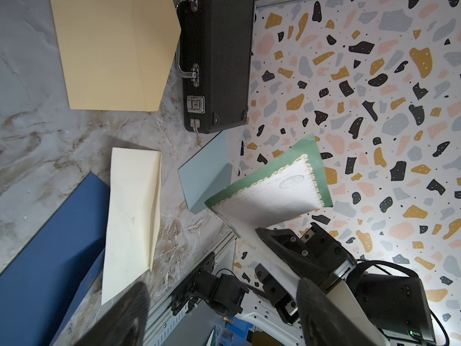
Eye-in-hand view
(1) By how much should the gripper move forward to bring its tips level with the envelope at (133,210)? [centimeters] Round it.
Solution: About 20 centimeters.
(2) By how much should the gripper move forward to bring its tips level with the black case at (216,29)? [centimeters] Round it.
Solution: About 34 centimeters.
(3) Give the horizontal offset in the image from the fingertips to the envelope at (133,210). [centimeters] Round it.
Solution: Close to 14 centimeters to the left.
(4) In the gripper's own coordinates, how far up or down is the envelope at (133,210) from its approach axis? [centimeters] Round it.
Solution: The up/down offset of the envelope at (133,210) from the tool axis, in the end effector's frame, is 9 centimeters down.
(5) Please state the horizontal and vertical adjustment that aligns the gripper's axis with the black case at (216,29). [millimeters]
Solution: You'd move 12 millimeters to the left and 153 millimeters up.
